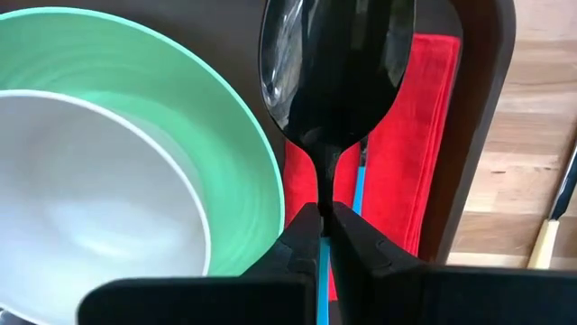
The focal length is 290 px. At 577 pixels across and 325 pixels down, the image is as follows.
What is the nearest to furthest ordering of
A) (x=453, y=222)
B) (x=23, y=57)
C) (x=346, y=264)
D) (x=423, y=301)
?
1. (x=423, y=301)
2. (x=346, y=264)
3. (x=23, y=57)
4. (x=453, y=222)

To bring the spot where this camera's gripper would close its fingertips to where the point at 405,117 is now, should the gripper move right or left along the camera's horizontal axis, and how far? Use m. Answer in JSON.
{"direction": "right", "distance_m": 0.075}

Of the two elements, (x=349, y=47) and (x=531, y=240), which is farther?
(x=531, y=240)

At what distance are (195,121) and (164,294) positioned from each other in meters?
0.196

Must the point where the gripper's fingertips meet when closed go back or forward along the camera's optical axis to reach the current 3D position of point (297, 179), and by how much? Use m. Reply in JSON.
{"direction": "forward", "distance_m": 0.127}

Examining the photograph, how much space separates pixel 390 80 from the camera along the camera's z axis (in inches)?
3.48

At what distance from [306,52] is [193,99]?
0.139 meters

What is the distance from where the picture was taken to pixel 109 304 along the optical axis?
1.36 inches

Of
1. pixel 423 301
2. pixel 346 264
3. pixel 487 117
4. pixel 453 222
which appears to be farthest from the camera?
pixel 453 222

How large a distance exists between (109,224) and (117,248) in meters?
0.023

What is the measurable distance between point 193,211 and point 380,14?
209 mm

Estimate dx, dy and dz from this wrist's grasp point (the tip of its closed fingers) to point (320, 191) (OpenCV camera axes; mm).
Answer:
(-1, -9, -8)

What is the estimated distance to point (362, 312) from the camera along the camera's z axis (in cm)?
6.4

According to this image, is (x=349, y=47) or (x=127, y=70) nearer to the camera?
(x=349, y=47)

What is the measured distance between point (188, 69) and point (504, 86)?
22.8 centimetres

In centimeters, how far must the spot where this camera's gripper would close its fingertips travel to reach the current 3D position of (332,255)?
2.2

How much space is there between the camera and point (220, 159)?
22.8cm

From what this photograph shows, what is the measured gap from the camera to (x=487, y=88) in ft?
0.677

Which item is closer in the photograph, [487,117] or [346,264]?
[346,264]

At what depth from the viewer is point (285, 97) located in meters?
0.090

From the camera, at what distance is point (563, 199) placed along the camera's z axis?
25.5 cm

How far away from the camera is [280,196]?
208mm

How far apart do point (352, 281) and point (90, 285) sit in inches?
9.92

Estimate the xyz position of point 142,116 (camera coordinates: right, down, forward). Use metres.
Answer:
(-0.114, -0.035, 0.219)

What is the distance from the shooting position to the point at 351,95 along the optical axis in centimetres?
8.9

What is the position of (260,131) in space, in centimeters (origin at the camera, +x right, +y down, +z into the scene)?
(-2.2, -2.1, 19.3)

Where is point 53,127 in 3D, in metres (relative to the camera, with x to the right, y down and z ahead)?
(-0.176, -0.026, 0.211)
